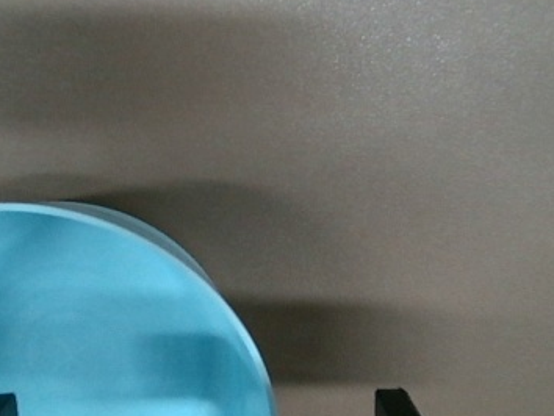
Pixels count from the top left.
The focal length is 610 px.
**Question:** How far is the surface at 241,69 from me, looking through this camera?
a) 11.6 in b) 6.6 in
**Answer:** b

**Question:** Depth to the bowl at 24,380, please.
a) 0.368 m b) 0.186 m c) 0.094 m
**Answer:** b

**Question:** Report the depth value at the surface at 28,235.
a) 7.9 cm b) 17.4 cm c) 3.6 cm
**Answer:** b

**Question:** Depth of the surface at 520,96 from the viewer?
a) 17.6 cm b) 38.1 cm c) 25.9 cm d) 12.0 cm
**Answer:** a

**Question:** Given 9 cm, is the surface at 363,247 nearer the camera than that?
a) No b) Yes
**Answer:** a

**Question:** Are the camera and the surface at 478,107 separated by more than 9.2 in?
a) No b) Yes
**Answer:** a

